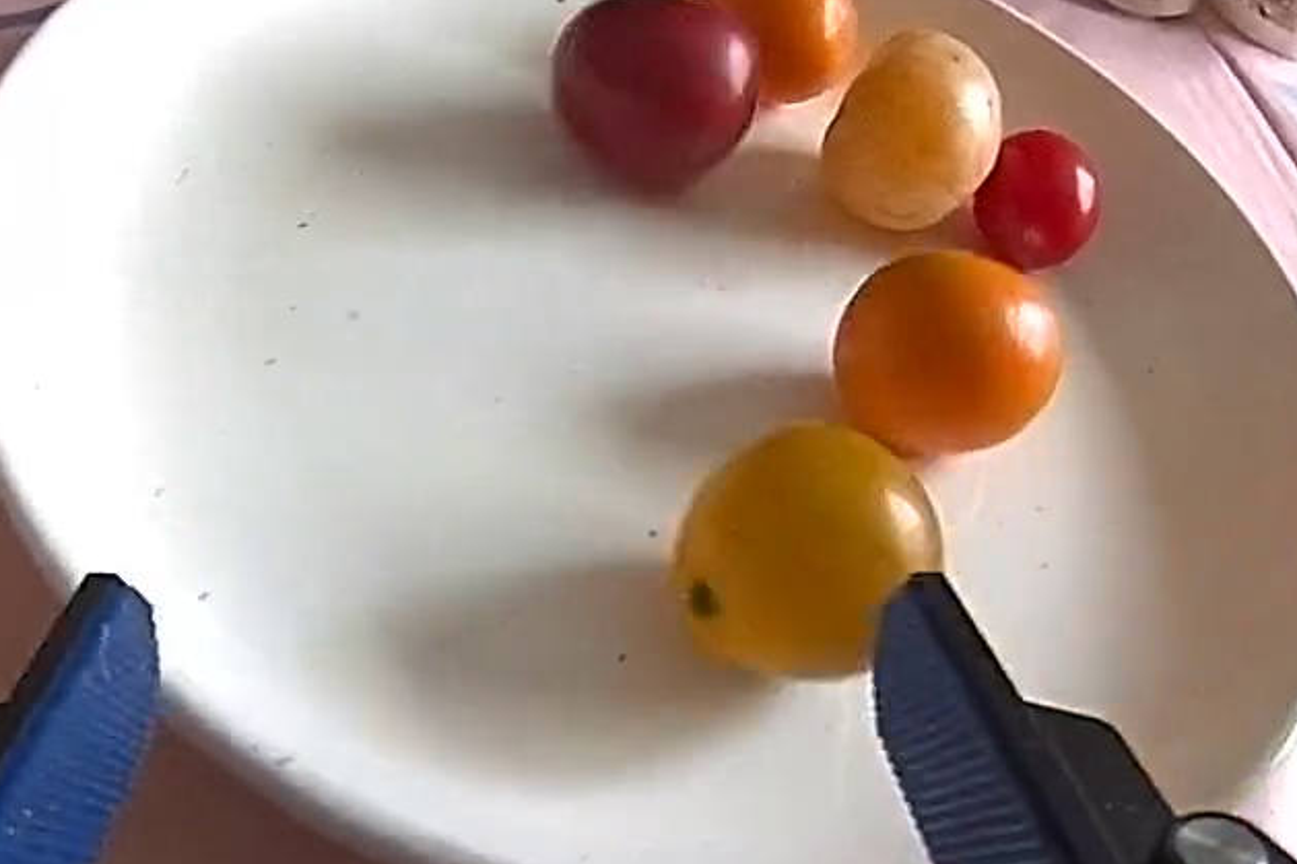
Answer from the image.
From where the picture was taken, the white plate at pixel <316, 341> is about 21.6 centimeters away.
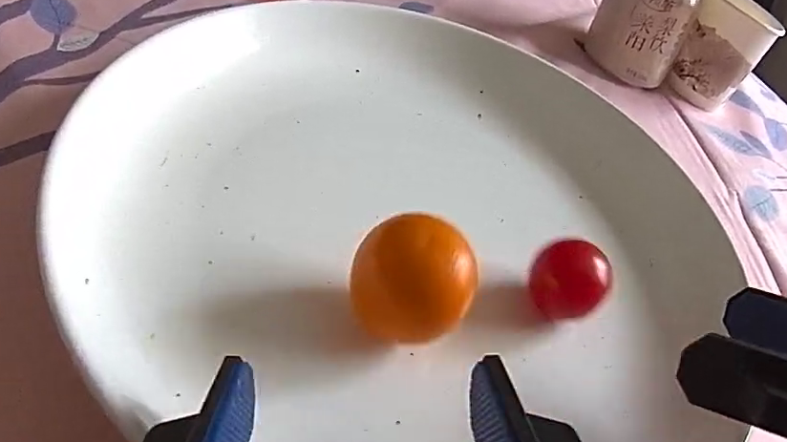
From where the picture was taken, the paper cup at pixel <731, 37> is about 33.0 centimeters away.
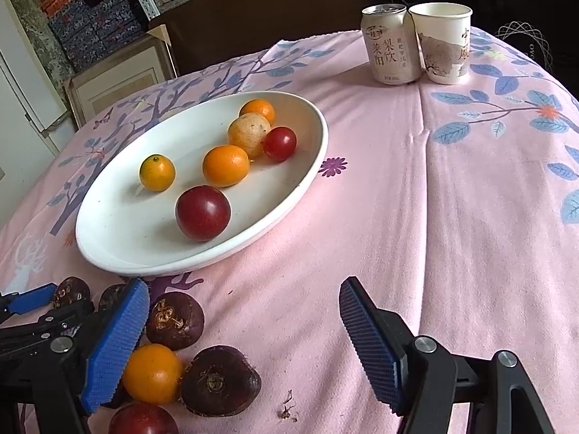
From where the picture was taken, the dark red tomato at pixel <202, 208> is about 21.7 centimeters away.
